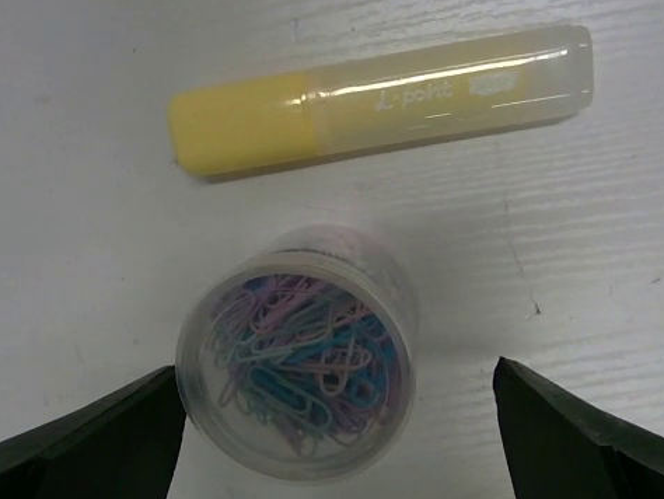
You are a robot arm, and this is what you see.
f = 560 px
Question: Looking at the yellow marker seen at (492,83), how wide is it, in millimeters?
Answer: Maybe 23mm.

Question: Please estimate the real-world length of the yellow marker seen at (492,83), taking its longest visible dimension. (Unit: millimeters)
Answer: Somewhere around 115mm.

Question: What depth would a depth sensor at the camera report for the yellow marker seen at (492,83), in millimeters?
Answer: Its depth is about 144mm.

